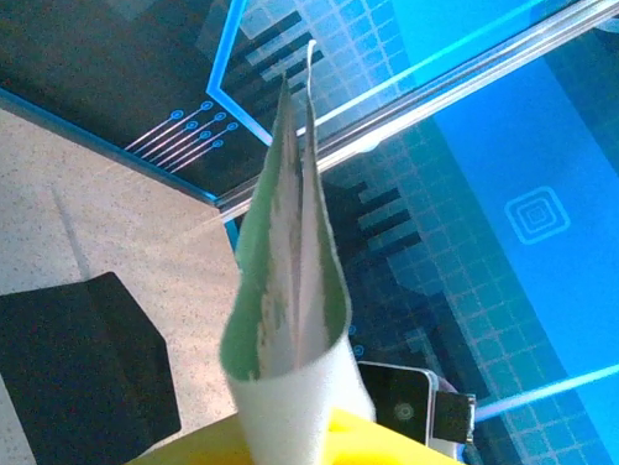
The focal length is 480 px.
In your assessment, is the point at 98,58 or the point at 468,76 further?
the point at 468,76

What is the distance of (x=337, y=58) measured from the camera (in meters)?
0.691

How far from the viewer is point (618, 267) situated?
2.322 feet

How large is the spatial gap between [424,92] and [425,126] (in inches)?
2.29

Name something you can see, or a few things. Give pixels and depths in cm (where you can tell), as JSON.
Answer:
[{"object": "curled letter", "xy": [290, 325]}, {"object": "black envelope", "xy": [79, 387], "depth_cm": 40.5}]

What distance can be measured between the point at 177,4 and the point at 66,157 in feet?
0.685

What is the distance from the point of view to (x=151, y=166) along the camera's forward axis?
0.733 m

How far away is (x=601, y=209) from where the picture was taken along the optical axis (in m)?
0.731

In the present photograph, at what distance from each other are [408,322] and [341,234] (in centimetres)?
19.3

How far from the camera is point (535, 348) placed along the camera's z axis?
0.725 metres

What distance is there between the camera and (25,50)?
0.481m

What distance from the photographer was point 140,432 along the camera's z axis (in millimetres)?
446

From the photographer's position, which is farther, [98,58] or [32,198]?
[98,58]

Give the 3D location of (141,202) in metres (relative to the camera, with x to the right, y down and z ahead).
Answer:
(-0.227, -0.041, 0.643)

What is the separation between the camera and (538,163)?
0.774m

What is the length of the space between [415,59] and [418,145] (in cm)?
14.7

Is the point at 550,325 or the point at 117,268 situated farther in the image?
the point at 550,325

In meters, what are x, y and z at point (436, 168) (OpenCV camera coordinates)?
(0.215, -0.107, 0.831)
